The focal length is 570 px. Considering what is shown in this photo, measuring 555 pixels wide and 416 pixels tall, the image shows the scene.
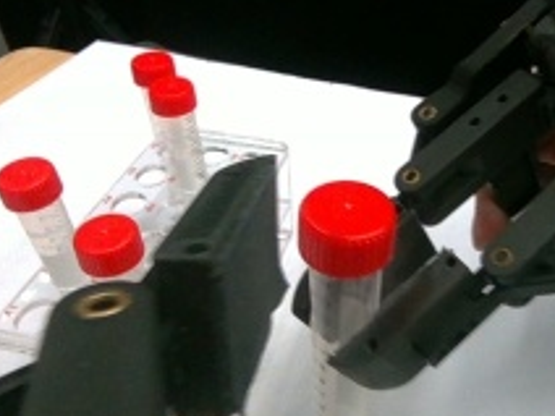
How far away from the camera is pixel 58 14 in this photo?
56.91 inches

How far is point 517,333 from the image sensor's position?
30.4 cm

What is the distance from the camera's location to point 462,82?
0.164m

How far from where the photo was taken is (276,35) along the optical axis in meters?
1.140

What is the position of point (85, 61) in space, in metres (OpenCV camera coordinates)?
(-0.181, -0.141, 0.573)

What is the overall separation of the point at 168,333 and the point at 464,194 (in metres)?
0.110

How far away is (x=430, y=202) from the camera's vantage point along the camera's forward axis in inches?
6.22

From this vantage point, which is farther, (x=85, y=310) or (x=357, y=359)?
(x=357, y=359)

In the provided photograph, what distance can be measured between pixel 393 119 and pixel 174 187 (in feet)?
0.747

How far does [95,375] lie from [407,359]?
9.1 cm

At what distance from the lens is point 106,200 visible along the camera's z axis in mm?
305

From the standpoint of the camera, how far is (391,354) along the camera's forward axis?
0.437 feet

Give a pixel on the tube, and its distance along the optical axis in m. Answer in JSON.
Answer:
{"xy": [346, 260], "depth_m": 0.119}

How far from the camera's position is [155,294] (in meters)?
0.077

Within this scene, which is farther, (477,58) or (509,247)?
(477,58)

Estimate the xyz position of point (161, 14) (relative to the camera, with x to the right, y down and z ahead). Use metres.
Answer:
(-0.257, -0.437, 1.316)

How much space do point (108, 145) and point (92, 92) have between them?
0.087 meters

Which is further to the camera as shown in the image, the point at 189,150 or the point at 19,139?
the point at 19,139
